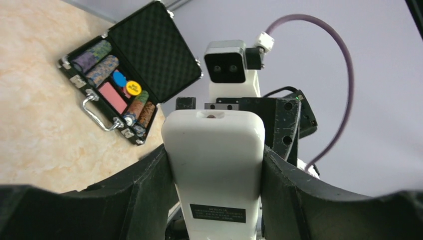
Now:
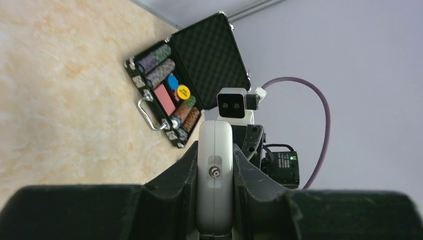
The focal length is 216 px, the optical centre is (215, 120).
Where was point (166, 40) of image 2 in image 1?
[104, 36]
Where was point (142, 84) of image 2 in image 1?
[83, 83]
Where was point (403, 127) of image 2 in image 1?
[343, 87]
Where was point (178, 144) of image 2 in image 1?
[136, 141]
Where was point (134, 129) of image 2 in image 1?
[82, 133]
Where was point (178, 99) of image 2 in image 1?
[128, 96]
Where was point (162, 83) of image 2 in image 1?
[107, 81]
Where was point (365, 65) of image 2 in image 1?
[303, 35]
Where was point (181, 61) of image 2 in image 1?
[124, 56]
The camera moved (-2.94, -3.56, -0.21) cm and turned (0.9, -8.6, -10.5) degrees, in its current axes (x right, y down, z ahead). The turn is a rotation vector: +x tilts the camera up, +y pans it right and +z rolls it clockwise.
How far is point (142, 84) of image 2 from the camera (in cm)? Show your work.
Match in image 1: (83, 83)
Lens distortion: small
Without the rotation = (83, 83) rotated by (-0.9, 8.6, 10.5) degrees = (132, 70)
Parallax in y = 70 − 84 = -14 px
Pixels from centre = 70 − 120 = -50 px
Depth = (focal length × move down − pixels from centre × move ahead) / parallax = (216 × (-3.56) − (-50) × (-0.21)) / (-14) = (-768.96 − 10.5) / (-14) = -779.46 / (-14) = 55.7 cm
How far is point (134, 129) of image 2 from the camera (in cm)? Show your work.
Match in image 1: (82, 133)
Lens distortion: small
Without the rotation = (82, 133) rotated by (-0.9, 8.6, 10.5) degrees = (123, 115)
Parallax in y = 115 − 129 = -14 px
Pixels from centre = 115 − 120 = -5 px
Depth = (focal length × move down − pixels from centre × move ahead) / parallax = (216 × (-3.56) − (-5) × (-0.21)) / (-14) = (-768.96 − 1.05) / (-14) = -770.01 / (-14) = 55.0 cm
